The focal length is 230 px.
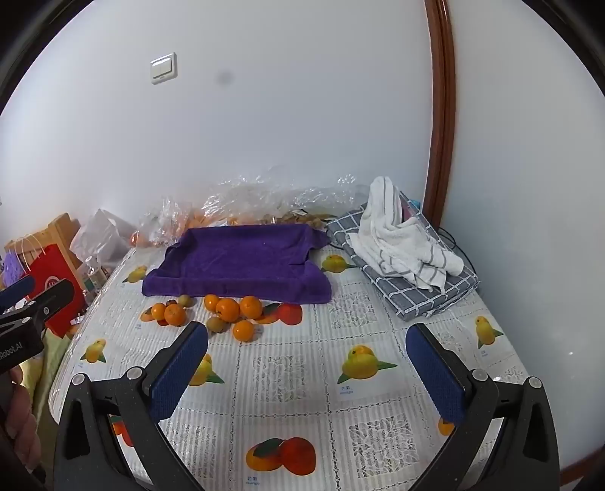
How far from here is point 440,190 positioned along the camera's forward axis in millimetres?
614

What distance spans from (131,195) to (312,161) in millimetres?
624

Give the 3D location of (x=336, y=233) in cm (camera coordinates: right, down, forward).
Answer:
(6.8, -5.5, 53.0)

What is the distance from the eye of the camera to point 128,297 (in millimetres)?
413

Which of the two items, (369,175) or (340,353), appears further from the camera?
(369,175)

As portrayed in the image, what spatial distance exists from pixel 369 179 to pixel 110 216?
0.948 metres

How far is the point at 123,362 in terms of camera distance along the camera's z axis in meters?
0.279

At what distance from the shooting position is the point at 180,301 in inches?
15.29

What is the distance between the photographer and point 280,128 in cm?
55.2

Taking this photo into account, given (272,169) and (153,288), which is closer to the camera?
(153,288)

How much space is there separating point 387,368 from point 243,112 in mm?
657

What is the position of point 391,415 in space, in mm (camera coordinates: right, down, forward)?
(107, 200, 231)

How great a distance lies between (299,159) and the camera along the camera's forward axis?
23.94 inches

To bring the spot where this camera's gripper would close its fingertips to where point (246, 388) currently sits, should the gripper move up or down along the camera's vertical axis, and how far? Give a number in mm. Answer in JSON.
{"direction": "down", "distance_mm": 142}

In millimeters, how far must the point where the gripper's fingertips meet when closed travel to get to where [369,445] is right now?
214

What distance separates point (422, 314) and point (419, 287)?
51mm

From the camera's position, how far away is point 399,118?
53.9 centimetres

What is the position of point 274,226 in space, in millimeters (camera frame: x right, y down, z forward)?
(-79, -77, 565)

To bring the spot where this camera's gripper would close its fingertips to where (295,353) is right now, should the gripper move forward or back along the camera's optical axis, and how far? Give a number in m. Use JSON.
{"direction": "forward", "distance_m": 0.194}

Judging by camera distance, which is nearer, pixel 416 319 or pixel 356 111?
pixel 416 319

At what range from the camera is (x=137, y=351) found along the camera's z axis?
12.09 inches

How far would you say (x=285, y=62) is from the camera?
0.443 m

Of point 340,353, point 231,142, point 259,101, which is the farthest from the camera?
point 231,142

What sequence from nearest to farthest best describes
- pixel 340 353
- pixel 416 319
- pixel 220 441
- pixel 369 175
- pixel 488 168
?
pixel 220 441 < pixel 340 353 < pixel 416 319 < pixel 488 168 < pixel 369 175

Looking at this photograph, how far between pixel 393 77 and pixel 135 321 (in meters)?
0.857

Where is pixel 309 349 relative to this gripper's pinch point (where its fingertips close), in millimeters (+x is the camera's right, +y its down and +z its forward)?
(2, 101, 199)

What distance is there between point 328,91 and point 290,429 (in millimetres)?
704
